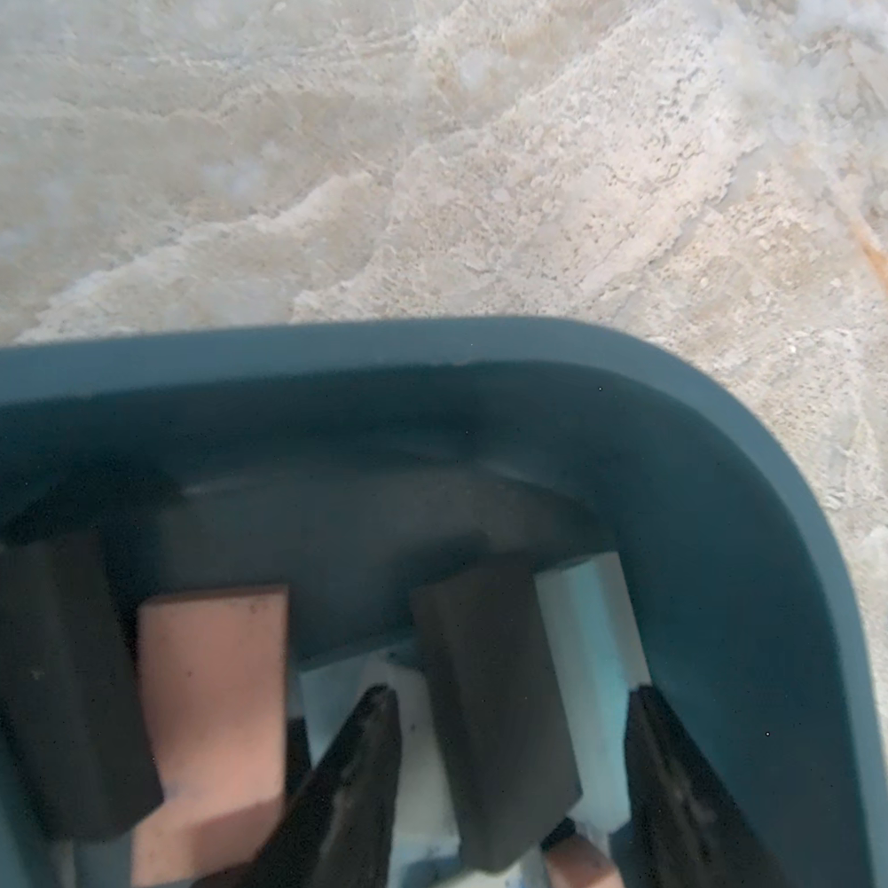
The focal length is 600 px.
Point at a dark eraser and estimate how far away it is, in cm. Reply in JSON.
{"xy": [498, 770], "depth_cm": 10.8}
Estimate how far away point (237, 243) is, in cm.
12.7
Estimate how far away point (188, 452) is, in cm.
10.7
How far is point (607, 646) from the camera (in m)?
0.124
